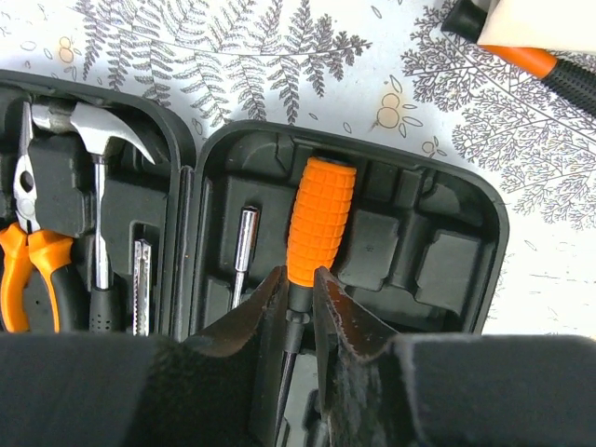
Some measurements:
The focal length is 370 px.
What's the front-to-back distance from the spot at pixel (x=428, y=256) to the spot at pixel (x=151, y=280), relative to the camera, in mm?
34
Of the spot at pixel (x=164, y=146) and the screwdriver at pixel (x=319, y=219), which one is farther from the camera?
spot at pixel (x=164, y=146)
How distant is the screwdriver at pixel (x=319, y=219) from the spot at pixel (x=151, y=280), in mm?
104
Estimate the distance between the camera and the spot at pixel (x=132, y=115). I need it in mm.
186
